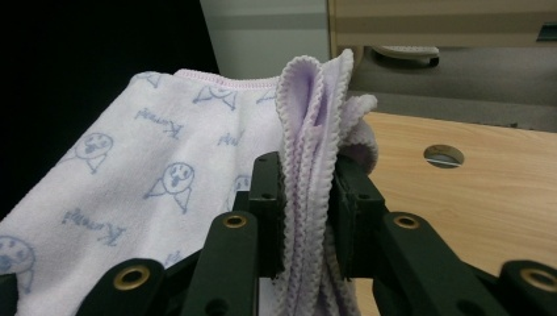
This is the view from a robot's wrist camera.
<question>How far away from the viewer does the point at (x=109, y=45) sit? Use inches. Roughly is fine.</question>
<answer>Maybe 41 in.</answer>
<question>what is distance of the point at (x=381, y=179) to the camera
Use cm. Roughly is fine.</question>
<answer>Depth: 38 cm.</answer>
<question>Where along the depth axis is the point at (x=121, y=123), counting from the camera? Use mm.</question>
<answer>I'd say 154 mm.</answer>
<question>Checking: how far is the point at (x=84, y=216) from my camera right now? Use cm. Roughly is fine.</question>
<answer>About 12 cm from the camera.</answer>
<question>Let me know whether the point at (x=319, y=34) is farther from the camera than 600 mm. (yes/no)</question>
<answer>yes</answer>
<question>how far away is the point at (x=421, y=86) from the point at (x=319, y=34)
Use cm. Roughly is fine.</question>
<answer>About 64 cm apart.</answer>
